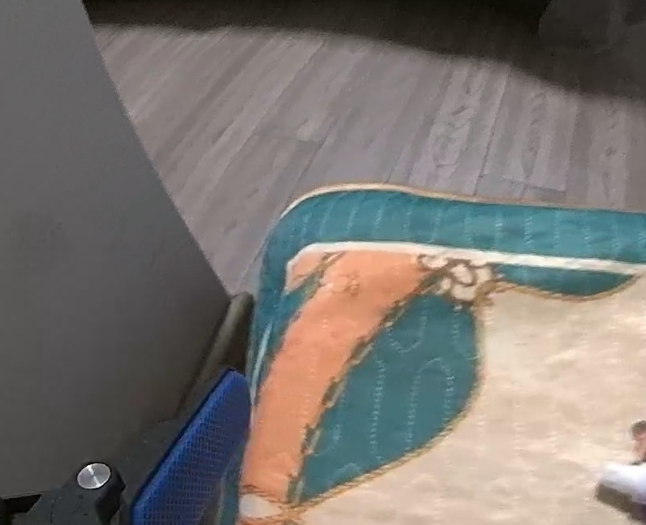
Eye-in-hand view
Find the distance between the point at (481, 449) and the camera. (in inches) Its depth is about 9.5 in.
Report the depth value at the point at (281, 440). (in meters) Approximately 0.261 m.
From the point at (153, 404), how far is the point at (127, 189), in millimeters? Around 183 mm, point to point.
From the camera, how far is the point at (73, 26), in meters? Close to 0.245 m.
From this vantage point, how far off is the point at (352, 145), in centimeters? Roughly 71.6 cm from the viewpoint.
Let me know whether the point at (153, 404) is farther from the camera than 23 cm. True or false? true
